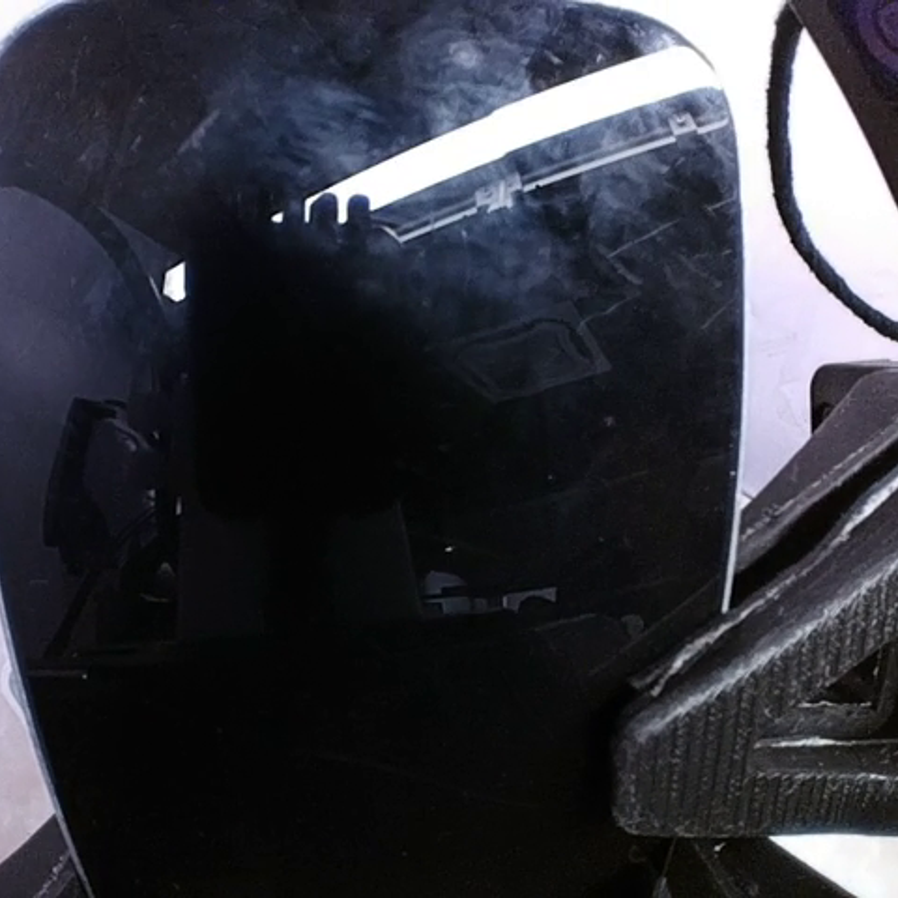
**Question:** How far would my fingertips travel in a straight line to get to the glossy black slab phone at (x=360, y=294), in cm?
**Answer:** Something like 8 cm.

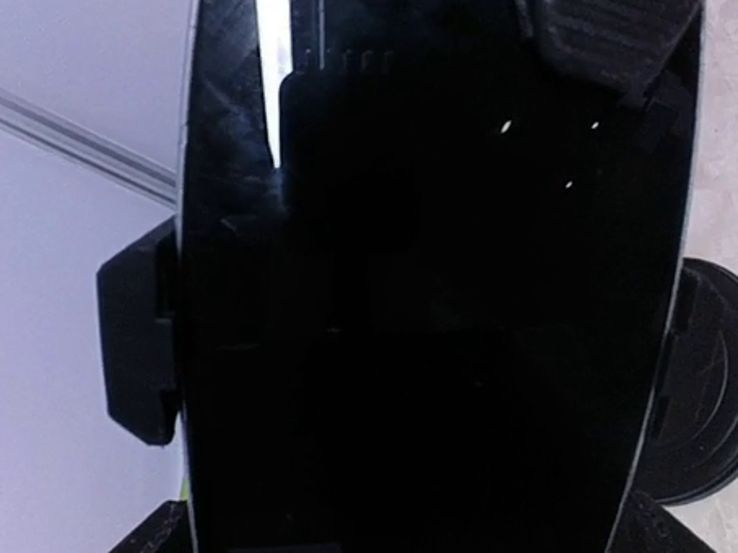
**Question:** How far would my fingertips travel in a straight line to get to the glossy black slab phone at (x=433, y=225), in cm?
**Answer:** Something like 6 cm.

